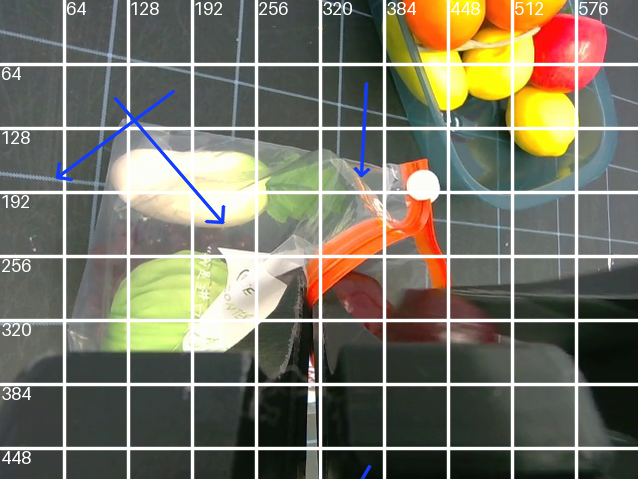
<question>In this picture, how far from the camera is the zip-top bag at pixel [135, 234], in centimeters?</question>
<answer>30.5</answer>
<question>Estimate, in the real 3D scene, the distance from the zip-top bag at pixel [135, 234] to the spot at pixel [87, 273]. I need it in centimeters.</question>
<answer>4.6</answer>
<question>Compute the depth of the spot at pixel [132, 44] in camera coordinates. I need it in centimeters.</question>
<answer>32.4</answer>
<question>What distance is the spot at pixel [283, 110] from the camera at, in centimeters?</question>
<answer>37.1</answer>
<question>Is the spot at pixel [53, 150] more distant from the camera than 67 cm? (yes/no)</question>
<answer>No</answer>
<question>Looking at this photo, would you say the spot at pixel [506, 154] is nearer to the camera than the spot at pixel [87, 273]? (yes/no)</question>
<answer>No</answer>
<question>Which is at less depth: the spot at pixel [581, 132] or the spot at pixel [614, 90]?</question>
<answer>spot at pixel [581, 132]</answer>
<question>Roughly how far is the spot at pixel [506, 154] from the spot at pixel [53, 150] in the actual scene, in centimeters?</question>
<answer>47.1</answer>
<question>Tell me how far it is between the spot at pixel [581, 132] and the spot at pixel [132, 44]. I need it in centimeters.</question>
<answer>47.8</answer>
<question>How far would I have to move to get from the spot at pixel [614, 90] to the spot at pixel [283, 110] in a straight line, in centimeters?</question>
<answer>52.3</answer>
